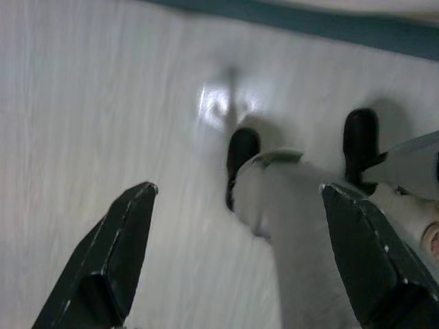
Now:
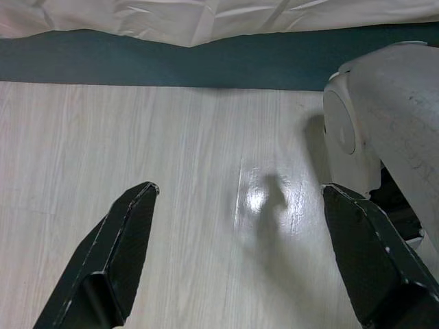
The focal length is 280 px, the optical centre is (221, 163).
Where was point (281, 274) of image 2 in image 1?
[227, 175]
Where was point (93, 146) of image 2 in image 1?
[63, 54]
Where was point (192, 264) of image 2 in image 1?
[159, 165]
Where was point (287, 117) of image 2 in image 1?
[246, 49]
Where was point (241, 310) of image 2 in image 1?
[196, 198]
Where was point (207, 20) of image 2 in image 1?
out of view
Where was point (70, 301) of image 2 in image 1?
on the gripper
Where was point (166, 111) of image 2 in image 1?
[135, 27]
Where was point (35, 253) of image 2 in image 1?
[18, 150]
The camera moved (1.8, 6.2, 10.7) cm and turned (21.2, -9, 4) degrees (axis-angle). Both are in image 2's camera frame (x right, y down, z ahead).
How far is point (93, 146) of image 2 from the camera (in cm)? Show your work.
Match in image 1: (63, 54)
Lens distortion: small
With the camera's turn undone = (63, 54) rotated by (-21.2, 9, -4) degrees = (121, 174)
Parallax in x = 121 - 93 = 28 px
Pixels from centre = 121 - 221 = -100 px
Depth = (focal length * move right - pixels from centre * move ahead) / parallax = (280 * 1.8 - (-100) * 10.7) / 28 = (504 - (-1070)) / 28 = 1574 / 28 = 56.2 cm
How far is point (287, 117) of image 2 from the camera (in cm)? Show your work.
Match in image 1: (246, 49)
Lens distortion: small
With the camera's turn undone = (246, 49) rotated by (-21.2, 9, -4) degrees = (284, 154)
Parallax in y = 154 - 117 = 37 px
Pixels from centre = 154 - 163 = -9 px
Depth = (focal length * move down - pixels from centre * move ahead) / parallax = (280 * 6.2 - (-9) * 10.7) / 37 = (1736 - (-96.3)) / 37 = 1832.3 / 37 = 49.5 cm
